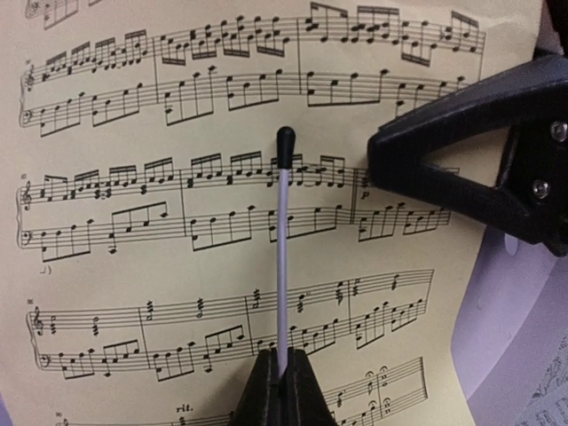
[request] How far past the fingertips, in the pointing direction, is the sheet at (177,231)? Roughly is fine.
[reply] 3 centimetres
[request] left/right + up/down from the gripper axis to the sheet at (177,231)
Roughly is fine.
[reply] left by 4 centimetres / up by 4 centimetres
